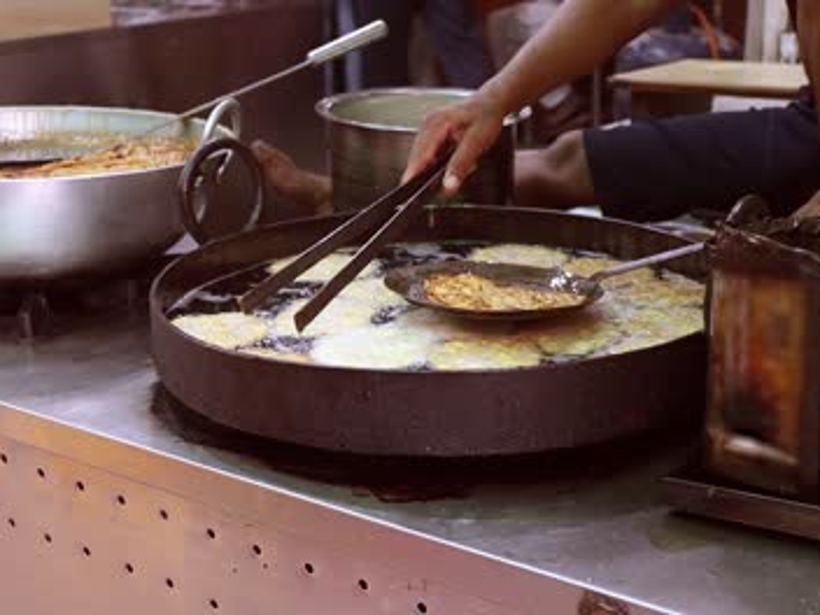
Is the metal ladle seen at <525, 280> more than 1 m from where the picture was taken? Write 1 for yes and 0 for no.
1
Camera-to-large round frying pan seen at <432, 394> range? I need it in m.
1.83
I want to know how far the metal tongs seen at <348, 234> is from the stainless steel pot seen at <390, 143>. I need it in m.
0.52
